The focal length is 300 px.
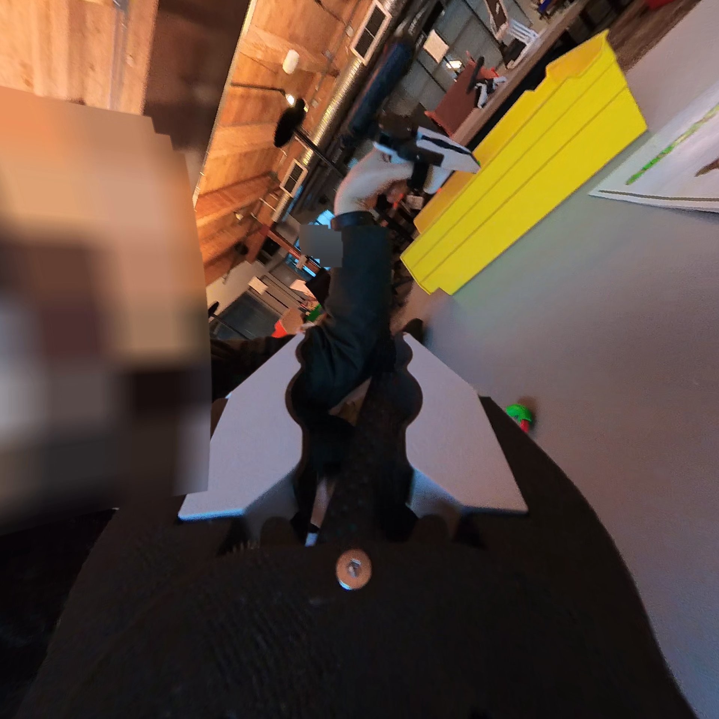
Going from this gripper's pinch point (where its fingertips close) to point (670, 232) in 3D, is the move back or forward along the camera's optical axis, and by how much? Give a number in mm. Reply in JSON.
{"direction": "forward", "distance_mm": 56}

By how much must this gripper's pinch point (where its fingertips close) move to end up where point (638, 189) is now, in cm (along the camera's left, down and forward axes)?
(-24.5, -13.5, 11.0)

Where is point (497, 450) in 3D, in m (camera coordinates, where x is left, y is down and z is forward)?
(-0.035, 0.023, 0.076)

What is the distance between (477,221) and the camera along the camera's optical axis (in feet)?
1.29

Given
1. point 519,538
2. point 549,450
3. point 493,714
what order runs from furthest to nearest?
point 549,450 > point 519,538 > point 493,714

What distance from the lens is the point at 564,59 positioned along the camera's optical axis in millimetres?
381

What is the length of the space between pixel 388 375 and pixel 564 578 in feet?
1.17

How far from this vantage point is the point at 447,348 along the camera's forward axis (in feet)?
1.21

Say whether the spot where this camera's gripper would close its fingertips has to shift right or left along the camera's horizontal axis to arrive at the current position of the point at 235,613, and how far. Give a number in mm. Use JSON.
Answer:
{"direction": "left", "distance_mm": 17}

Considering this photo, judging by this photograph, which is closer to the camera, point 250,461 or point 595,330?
point 250,461

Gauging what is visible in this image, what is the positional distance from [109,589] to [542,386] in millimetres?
238

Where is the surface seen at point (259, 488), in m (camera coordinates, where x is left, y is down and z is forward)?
(0.022, 0.029, 0.067)

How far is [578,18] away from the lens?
3.69 metres

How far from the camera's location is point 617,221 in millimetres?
262

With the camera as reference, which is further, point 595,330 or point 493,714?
point 595,330

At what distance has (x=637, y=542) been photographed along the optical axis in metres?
0.12

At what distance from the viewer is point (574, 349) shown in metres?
0.21

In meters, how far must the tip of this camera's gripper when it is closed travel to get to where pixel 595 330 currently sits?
0.17

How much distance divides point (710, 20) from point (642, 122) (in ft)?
0.64

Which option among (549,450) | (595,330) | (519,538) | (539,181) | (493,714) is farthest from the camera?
(539,181)

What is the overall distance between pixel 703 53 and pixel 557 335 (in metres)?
0.38

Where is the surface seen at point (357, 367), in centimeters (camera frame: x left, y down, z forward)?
(0.3, 1.1, 44.3)

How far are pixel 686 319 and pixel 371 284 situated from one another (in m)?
0.32

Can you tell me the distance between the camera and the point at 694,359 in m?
0.15

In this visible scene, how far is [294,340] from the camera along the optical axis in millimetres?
124

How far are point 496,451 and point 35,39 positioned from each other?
3748mm

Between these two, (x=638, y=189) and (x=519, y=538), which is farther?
(x=638, y=189)
